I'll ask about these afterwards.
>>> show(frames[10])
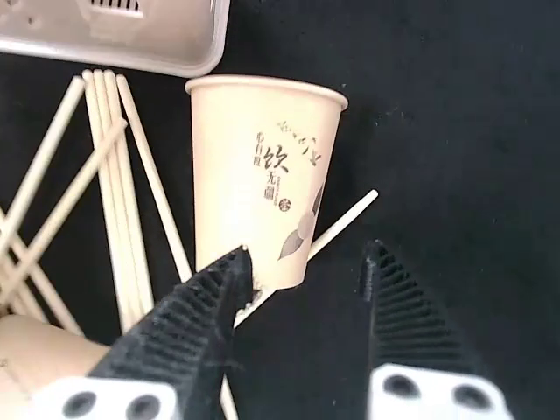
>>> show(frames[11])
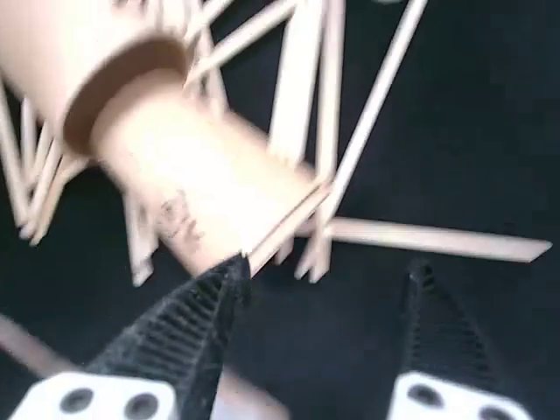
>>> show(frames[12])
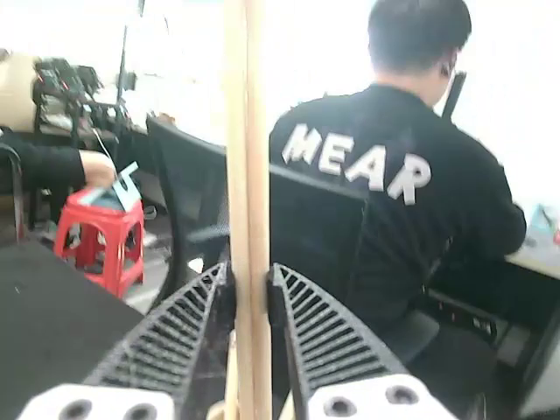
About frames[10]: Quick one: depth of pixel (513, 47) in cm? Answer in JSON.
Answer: {"result_cm": 22.0}
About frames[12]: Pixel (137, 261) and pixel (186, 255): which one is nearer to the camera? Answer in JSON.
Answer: {"result": "pixel (186, 255)"}
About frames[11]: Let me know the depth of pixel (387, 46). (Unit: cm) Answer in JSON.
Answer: {"result_cm": 21.0}
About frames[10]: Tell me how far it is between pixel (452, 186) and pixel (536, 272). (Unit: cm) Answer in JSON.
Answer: {"result_cm": 6.9}
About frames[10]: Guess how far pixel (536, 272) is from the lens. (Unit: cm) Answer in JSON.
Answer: {"result_cm": 22.3}
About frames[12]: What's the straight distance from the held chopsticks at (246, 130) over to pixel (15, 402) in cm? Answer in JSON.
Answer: {"result_cm": 34.5}
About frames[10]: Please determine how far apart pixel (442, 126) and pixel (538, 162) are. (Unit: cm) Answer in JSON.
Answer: {"result_cm": 5.9}
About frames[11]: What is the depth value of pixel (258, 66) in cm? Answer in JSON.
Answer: {"result_cm": 20.9}
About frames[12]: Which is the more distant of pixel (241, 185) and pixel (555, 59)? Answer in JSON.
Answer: {"result": "pixel (555, 59)"}
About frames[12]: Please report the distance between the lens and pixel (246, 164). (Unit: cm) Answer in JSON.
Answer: {"result_cm": 11.2}
